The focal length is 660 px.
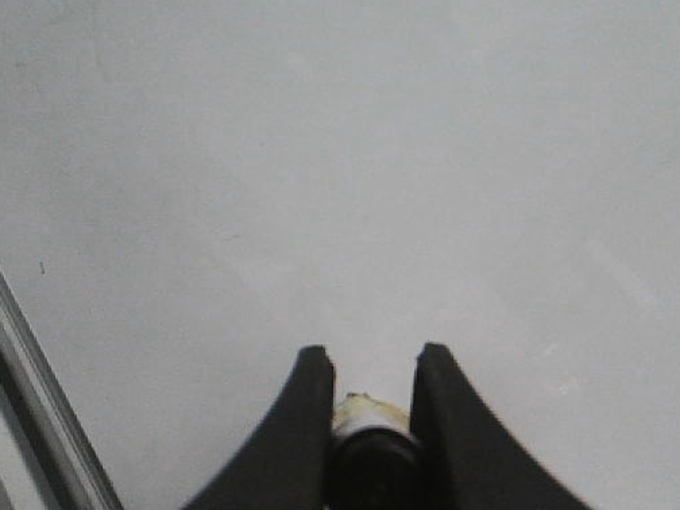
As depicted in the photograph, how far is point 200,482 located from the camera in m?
0.248

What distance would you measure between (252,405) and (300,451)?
17.1 cm

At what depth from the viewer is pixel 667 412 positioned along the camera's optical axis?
21.6 centimetres

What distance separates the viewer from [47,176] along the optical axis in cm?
30.3

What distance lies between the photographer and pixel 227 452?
0.807ft

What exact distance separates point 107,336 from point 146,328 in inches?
0.69

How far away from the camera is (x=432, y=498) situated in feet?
0.284

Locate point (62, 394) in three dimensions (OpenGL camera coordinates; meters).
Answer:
(-0.111, -0.056, -0.278)

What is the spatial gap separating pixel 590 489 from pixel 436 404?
15.2 cm

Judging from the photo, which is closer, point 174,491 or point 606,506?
point 606,506

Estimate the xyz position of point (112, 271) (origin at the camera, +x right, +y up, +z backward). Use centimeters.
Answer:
(-9.3, -0.7, -27.9)

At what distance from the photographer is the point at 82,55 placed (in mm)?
317

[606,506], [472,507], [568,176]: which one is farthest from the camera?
[568,176]

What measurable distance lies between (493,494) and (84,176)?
0.266 meters

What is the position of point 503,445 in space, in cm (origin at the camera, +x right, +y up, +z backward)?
(2.0, -2.4, -8.3)

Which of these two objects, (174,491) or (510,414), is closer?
(510,414)

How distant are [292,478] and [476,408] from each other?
0.090 feet

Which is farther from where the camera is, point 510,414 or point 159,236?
point 159,236

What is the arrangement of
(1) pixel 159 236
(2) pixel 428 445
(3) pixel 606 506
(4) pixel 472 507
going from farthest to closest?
(1) pixel 159 236, (3) pixel 606 506, (2) pixel 428 445, (4) pixel 472 507

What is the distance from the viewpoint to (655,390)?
0.218 meters

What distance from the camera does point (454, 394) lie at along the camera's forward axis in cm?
9.5

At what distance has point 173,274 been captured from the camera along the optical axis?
27.0 centimetres

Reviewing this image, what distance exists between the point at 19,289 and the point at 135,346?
0.206ft
